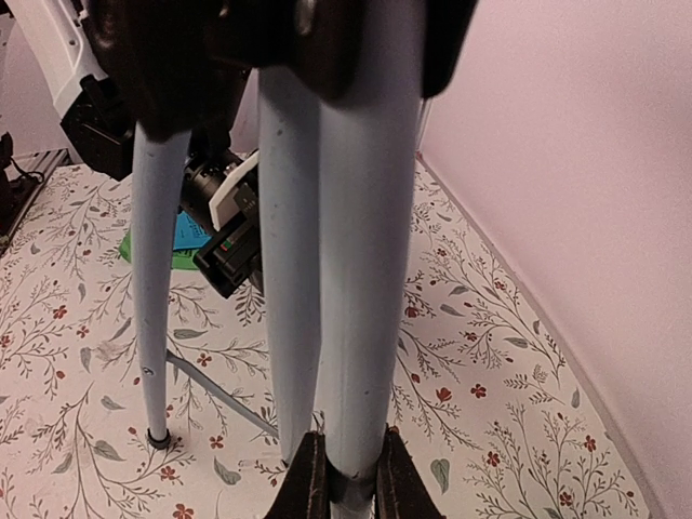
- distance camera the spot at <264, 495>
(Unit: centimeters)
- approximately 23.9 centimeters
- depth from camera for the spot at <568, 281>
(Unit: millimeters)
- approximately 421 millimeters
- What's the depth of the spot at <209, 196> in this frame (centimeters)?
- approximately 22.6 centimeters
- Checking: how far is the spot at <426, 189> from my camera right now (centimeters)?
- approximately 63.1 centimeters
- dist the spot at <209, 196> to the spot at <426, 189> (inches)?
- approximately 18.6 inches
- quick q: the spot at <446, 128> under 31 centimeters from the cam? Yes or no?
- no
